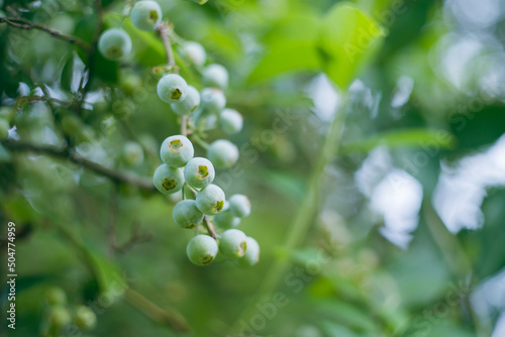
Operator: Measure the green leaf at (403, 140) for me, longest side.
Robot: 1.8 in
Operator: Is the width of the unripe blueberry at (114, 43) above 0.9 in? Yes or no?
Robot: no
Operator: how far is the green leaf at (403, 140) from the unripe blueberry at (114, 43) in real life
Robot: 5.1 in
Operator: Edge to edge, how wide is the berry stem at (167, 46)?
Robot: 0.1 in
